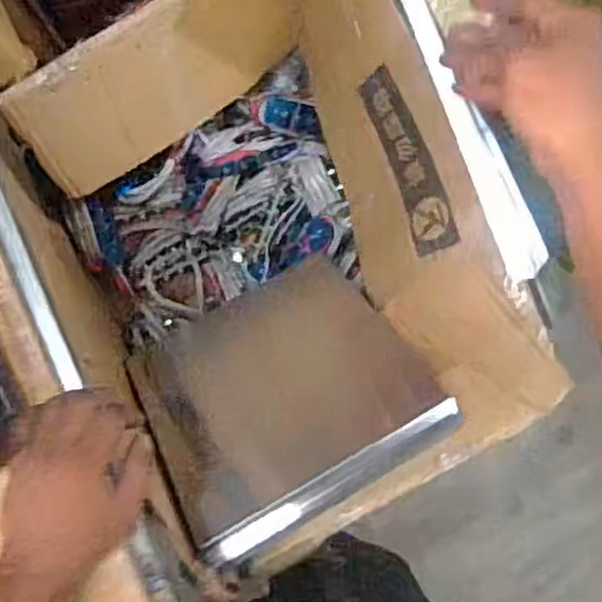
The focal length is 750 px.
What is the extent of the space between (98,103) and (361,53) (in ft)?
1.048

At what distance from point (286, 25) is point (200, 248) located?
35.1cm

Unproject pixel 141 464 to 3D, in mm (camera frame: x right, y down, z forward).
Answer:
(-120, 122, 554)

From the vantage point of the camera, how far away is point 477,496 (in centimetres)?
150.5

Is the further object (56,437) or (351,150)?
(351,150)

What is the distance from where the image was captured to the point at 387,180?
92.7 cm

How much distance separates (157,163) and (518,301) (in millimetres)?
532

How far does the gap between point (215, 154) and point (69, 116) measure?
0.884ft

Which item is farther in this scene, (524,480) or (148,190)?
(524,480)

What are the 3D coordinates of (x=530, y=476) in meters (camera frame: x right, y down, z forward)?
(0.457, 0.350, 1.514)

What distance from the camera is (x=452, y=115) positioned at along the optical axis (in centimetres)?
64.0

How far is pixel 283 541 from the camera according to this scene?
774 mm

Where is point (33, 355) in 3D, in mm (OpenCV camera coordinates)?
(-205, 42, 562)

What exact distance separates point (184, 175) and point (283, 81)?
0.679 feet

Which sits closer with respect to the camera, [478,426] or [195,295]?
[478,426]

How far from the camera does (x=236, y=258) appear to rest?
1.120 meters

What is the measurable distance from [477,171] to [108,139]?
1.503ft

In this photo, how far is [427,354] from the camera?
898mm

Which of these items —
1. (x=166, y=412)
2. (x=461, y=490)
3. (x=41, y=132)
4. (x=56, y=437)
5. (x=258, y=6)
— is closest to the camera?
(x=56, y=437)

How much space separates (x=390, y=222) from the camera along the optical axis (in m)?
0.931

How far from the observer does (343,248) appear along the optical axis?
1.037 meters

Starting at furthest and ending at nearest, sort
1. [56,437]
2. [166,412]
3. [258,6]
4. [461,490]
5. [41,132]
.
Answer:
[461,490], [166,412], [258,6], [41,132], [56,437]

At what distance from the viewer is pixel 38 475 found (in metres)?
0.504
